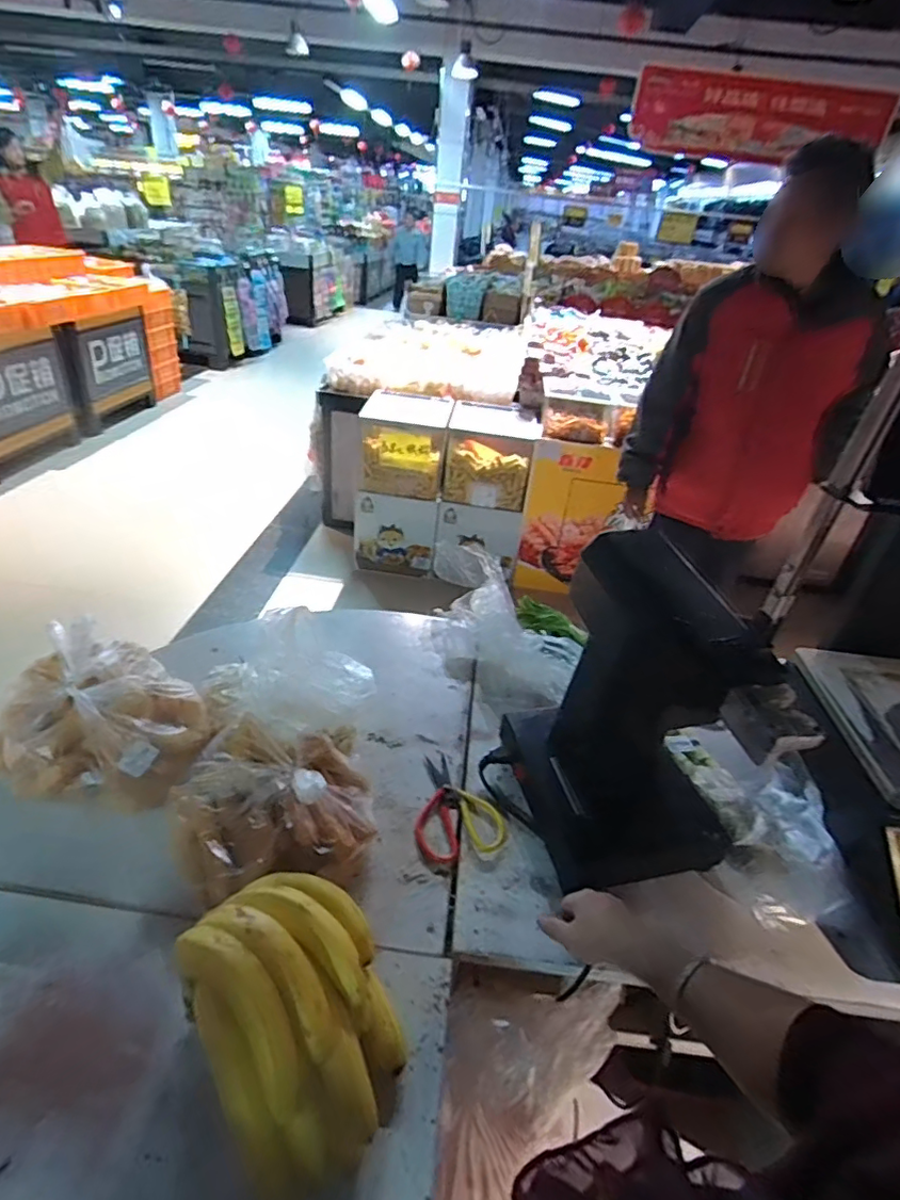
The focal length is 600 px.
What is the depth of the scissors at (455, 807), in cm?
83.1
